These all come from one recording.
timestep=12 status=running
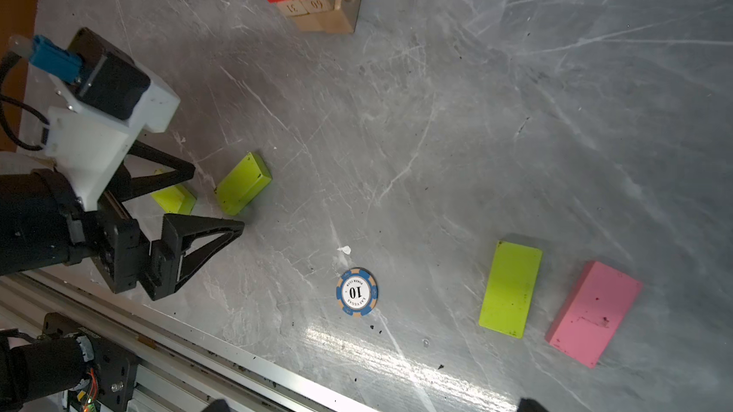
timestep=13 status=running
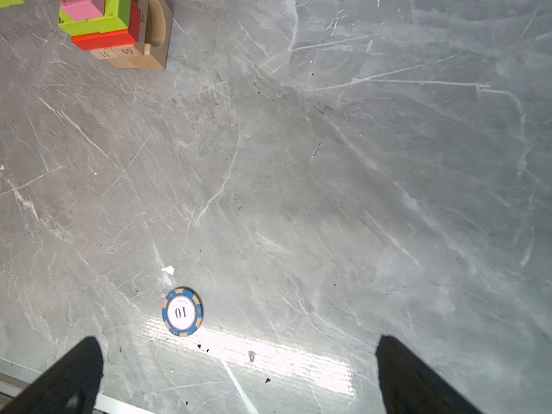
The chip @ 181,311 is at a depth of 25.7 centimeters.
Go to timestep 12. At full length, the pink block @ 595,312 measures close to 6.0 centimeters.
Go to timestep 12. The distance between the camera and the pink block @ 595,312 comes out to 18.7 centimeters.
